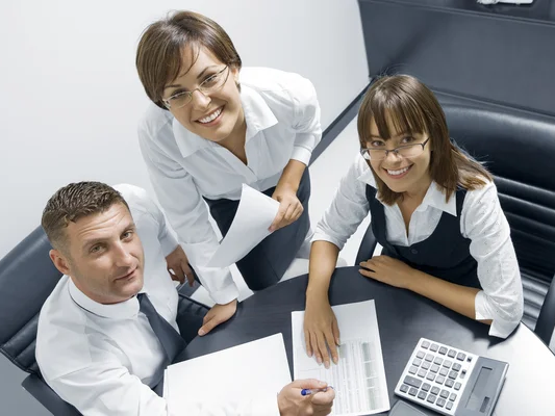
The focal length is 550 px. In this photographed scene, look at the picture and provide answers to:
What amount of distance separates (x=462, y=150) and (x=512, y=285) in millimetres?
410

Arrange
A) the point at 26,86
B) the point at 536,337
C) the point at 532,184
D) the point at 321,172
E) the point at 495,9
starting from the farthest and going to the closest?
the point at 321,172 → the point at 495,9 → the point at 26,86 → the point at 532,184 → the point at 536,337

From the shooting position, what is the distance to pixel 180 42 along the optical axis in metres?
1.28

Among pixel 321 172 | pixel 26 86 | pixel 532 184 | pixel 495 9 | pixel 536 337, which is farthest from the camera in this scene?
pixel 321 172

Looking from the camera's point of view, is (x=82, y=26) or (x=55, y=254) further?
(x=82, y=26)

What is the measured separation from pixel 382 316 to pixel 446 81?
6.94ft

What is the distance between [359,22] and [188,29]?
7.11 feet

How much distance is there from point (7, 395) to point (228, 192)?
1042 millimetres

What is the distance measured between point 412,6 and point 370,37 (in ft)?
1.42

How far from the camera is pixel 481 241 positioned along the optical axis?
4.44ft

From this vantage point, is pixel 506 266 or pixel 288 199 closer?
pixel 506 266

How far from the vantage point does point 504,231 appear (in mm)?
1343

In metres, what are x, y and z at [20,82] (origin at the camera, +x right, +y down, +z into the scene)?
(-0.84, -0.41, 1.81)

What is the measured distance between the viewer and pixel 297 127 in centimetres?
179

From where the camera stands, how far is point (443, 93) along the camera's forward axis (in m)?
3.18

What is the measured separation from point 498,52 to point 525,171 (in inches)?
58.9

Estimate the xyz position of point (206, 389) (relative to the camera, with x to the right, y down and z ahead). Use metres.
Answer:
(-0.18, 0.45, 1.37)

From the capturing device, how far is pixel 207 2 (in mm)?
2308

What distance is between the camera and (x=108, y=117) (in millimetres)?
2110

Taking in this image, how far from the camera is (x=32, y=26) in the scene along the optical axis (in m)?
1.80

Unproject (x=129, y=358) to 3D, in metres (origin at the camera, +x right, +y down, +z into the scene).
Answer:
(-0.39, 0.40, 1.45)

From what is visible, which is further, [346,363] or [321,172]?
[321,172]

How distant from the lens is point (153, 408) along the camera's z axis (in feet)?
4.37
